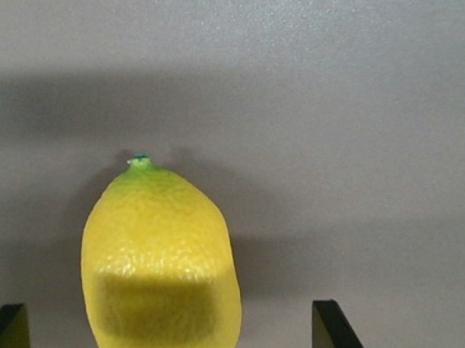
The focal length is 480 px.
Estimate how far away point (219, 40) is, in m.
0.20
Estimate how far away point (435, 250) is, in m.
0.22
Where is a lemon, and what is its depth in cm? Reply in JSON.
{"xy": [159, 286], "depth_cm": 16.6}
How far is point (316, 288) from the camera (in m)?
0.23
